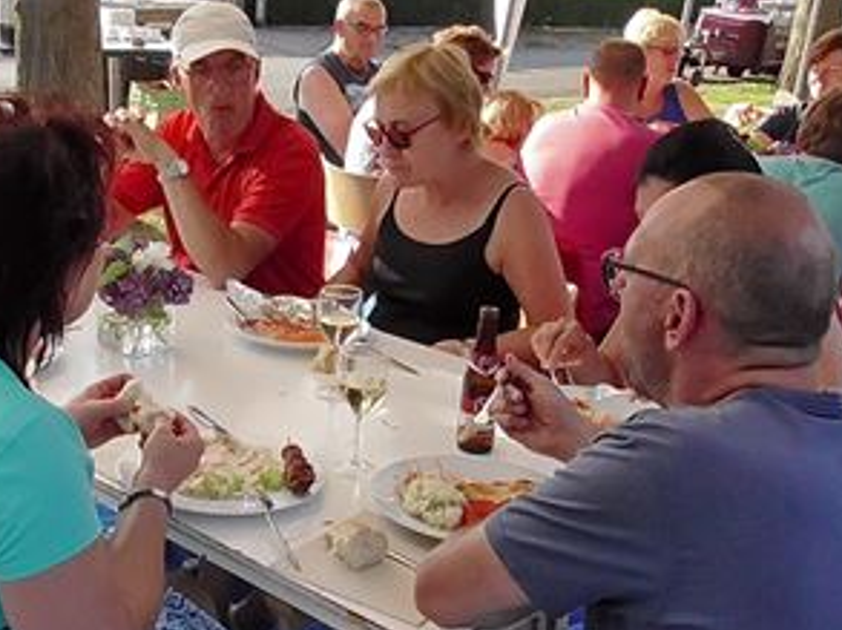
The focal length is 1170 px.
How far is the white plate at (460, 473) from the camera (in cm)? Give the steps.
Opposite edges: (365, 491), (541, 478)
Real size: about 28.4 cm
Size in the image = sqrt((541 - 365)^2 + (491 - 478)^2) = 176 px
Depth = focal length * real size / size in the image = 1170 * 28.4 / 176 = 188.8 cm
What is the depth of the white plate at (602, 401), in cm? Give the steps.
Opposite edges: (561, 385), (654, 407)
Real size: about 18.6 cm
Size in the image = sqrt((654 - 561)^2 + (407 - 385)^2) = 96 px
Depth = focal length * real size / size in the image = 1170 * 18.6 / 96 = 226.7 cm
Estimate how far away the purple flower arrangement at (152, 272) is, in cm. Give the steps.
Opposite edges: (102, 278), (193, 278)
Real size: about 18.9 cm
Size in the image = 193 - 102 = 91 px
Depth = focal length * real size / size in the image = 1170 * 18.9 / 91 = 243.0 cm
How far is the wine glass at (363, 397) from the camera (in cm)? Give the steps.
Opposite edges: (345, 343), (363, 466)
Real size: about 21.2 cm
Size in the image = sqrt((363 - 345)^2 + (466 - 343)^2) = 124 px
Depth = focal length * real size / size in the image = 1170 * 21.2 / 124 = 200.0 cm
